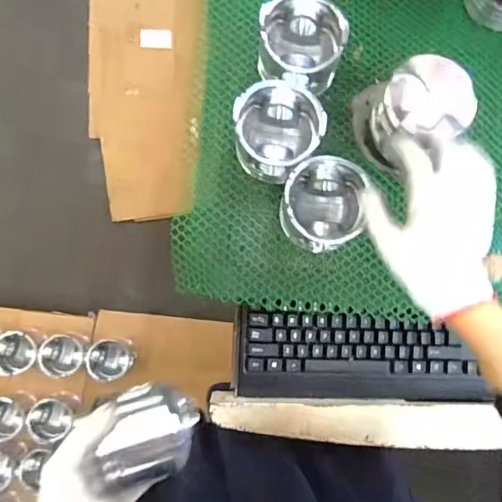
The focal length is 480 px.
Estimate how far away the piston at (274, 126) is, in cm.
52.4
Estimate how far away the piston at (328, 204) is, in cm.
52.4
